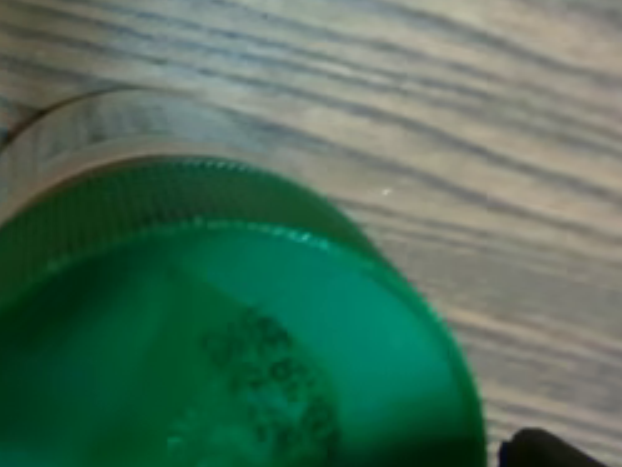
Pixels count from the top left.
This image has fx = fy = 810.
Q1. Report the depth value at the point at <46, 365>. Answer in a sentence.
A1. The camera is 0.073 m from the point at <46, 365>.

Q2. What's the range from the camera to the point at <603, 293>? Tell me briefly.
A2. 0.202 m, roughly.

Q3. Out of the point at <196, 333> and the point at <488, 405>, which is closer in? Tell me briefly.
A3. Should be the point at <196, 333>.

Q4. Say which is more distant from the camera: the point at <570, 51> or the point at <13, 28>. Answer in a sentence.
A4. The point at <570, 51> is more distant.

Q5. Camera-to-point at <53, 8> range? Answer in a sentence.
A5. It's roughly 0.145 m from the lens.

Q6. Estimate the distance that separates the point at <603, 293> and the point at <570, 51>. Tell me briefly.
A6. Close to 0.058 m.

